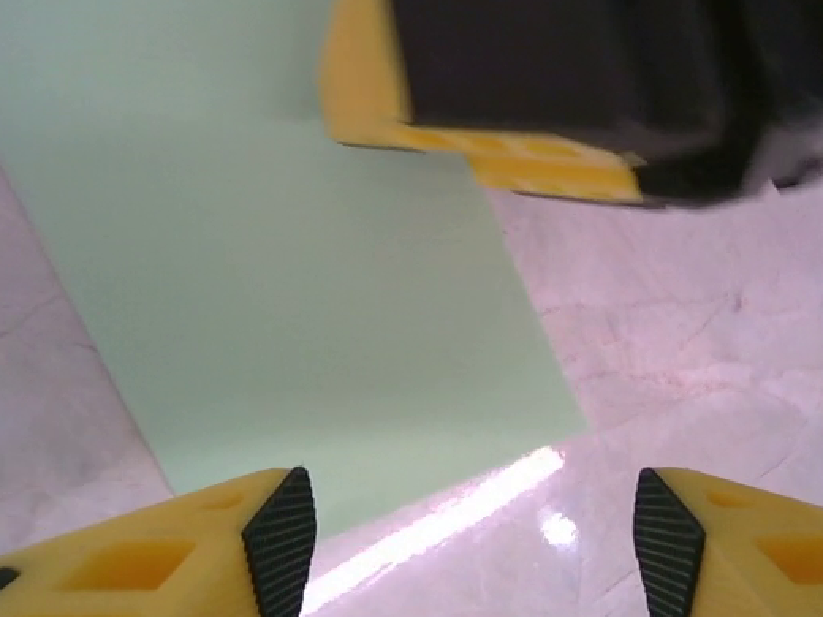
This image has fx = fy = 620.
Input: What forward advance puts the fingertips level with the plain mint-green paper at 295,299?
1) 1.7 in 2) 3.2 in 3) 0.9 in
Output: 2) 3.2 in
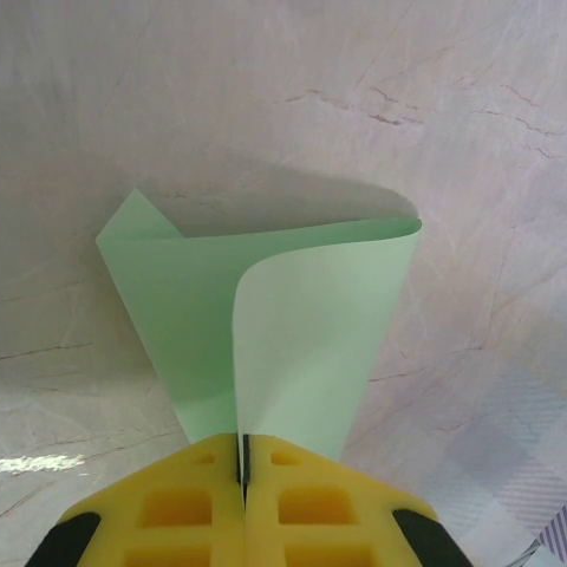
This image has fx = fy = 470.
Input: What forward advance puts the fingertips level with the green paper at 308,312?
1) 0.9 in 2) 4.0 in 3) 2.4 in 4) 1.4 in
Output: 4) 1.4 in
